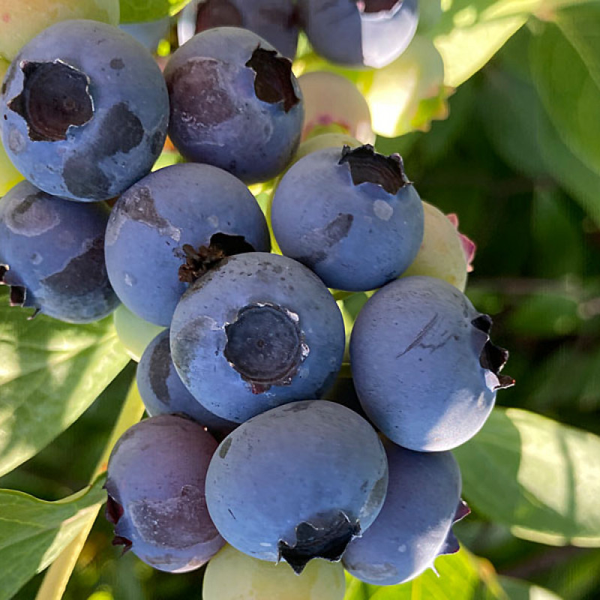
Tell me the width of the blueberry @ [298, 482] in the real world. Answer: 16 mm
